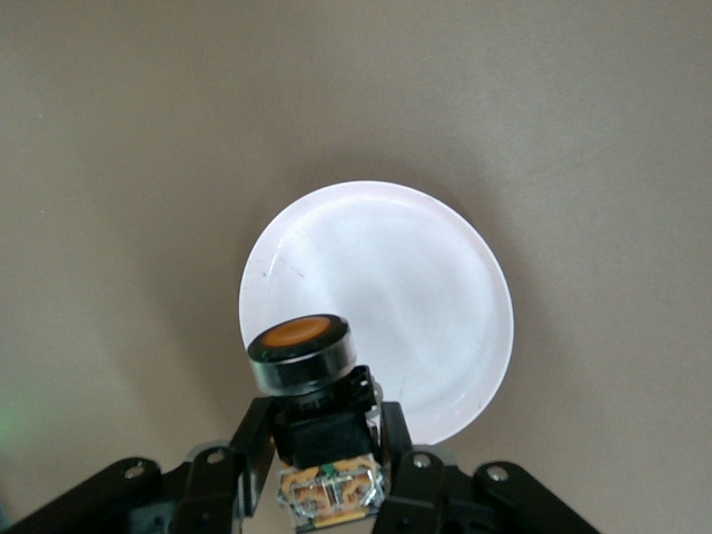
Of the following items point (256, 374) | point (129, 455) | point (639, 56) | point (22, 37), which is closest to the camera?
point (256, 374)

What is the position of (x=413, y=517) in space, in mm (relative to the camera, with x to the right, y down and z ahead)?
(11, 51, 88)

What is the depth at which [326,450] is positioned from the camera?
13.8cm

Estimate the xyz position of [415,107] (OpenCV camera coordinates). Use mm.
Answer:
(35, -101, 267)

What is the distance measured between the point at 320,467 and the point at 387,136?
20.4 centimetres

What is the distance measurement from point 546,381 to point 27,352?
0.441 metres

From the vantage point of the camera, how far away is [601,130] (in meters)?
0.243

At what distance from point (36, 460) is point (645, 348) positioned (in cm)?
52.5

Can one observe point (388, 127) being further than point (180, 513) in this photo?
Yes

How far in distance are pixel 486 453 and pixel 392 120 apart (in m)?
0.231

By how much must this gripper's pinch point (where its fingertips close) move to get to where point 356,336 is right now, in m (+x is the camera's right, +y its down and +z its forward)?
(0.009, -0.013, 0.134)

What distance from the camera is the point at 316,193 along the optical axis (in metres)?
0.277

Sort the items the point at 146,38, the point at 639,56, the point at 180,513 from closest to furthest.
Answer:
the point at 180,513 → the point at 639,56 → the point at 146,38

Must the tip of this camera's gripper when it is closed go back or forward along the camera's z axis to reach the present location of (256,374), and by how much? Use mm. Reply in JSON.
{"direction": "back", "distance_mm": 24}

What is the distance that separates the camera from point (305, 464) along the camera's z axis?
13.9 cm

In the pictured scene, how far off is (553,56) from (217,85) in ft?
0.712

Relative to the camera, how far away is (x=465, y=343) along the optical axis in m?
0.278

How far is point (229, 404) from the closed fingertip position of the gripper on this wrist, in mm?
206

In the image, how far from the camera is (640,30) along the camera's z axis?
0.755 ft

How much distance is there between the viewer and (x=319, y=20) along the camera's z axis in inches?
10.77

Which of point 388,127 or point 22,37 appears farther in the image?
point 22,37

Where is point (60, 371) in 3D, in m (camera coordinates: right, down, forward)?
(-0.269, 0.092, 0.384)

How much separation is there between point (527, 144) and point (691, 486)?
0.762ft

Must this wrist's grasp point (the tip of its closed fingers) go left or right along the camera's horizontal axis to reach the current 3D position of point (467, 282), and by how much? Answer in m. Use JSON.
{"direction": "right", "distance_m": 0.079}

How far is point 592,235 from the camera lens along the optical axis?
25.3 cm

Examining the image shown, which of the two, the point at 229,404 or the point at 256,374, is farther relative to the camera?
the point at 229,404

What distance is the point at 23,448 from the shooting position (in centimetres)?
41.3
